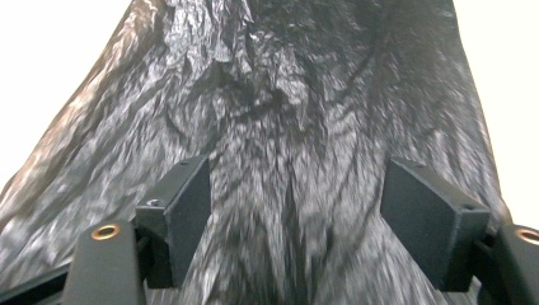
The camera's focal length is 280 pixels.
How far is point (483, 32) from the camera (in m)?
0.203
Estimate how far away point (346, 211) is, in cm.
13.9
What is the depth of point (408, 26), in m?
0.207
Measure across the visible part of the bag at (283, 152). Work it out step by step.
Actual span ≈ 24.6 cm
Endpoints: (32, 152), (492, 152)
Span in pixels = 492 - 32 = 460 px
